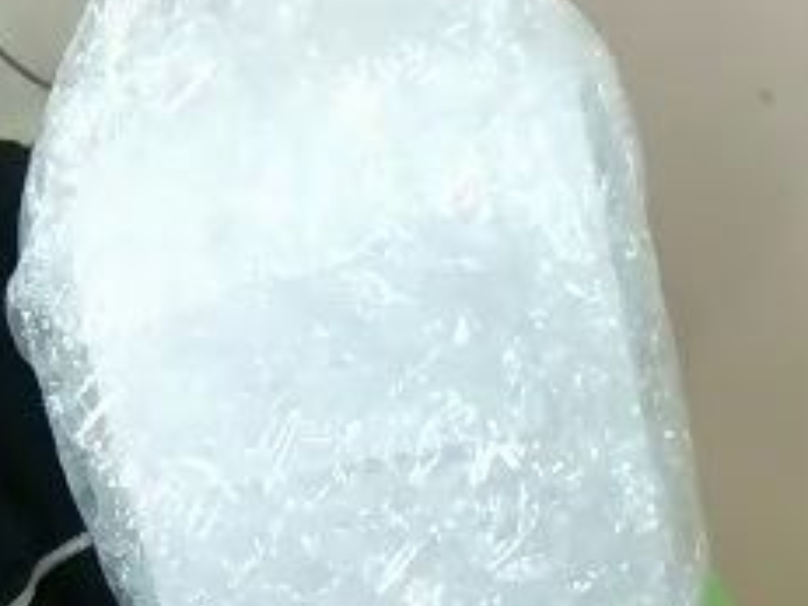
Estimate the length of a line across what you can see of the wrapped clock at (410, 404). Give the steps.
Real span ≈ 5.4 cm
Opposite edges: (63, 469), (675, 356)
Apparent span = √((675 - 63)² + (469 - 356)²) = 622 px
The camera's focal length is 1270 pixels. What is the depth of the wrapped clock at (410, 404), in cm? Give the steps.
Depth = focal length · real span / apparent span = 1270 · 5.4 / 622 = 11.0 cm
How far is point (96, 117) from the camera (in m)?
0.104
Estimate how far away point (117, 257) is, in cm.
10.1
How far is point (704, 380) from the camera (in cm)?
38.7
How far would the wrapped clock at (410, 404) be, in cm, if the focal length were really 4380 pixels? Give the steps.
Depth = focal length · real span / apparent span = 4380 · 5.4 / 622 = 38.0 cm
